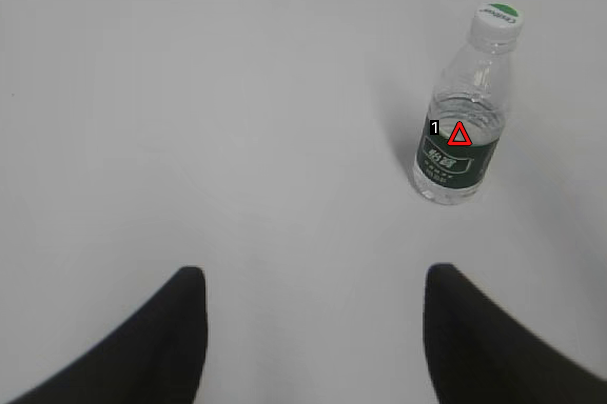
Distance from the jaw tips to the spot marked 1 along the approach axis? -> Something like 0.265 metres.
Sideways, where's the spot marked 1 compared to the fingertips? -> Around 0.109 metres to the right.
